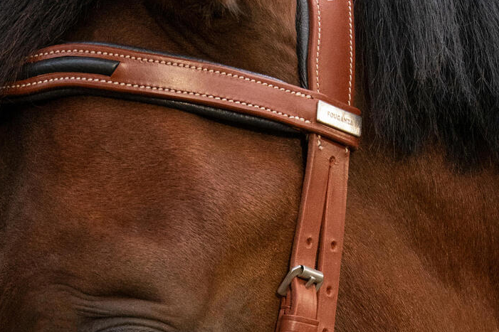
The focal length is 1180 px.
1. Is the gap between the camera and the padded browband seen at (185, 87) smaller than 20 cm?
Nope.
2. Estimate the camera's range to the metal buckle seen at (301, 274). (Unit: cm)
55.9 cm.
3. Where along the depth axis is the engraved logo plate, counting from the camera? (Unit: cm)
58.1 cm.
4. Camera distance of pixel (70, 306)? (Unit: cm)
53.4 cm.
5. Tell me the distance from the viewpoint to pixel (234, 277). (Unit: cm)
55.2 cm.
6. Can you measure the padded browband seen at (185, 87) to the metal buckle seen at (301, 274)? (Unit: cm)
10.5 cm.
